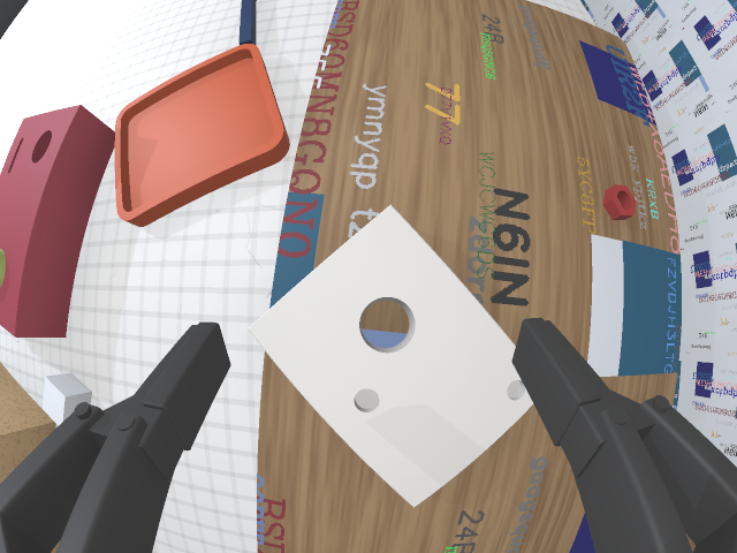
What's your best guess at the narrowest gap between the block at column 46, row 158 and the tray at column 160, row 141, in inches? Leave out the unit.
0.3
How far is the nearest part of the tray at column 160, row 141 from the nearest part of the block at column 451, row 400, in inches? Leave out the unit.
2.5
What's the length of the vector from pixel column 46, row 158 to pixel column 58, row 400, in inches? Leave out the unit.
5.8
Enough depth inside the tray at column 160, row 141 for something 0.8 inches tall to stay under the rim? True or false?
false
